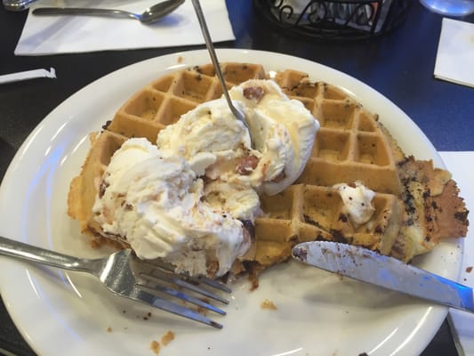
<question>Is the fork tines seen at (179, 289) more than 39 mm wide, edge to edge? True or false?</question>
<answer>False.</answer>
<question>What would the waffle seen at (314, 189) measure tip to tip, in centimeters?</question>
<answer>Around 21.0 cm.</answer>
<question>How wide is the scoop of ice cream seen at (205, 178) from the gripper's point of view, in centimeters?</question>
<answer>Around 7.5 cm.</answer>
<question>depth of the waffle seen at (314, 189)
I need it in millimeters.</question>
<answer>Around 364 mm.</answer>
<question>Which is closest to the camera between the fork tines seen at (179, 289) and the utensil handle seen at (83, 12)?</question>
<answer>The fork tines.</answer>
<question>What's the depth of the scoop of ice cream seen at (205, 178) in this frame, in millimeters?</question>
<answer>Around 351 mm.</answer>
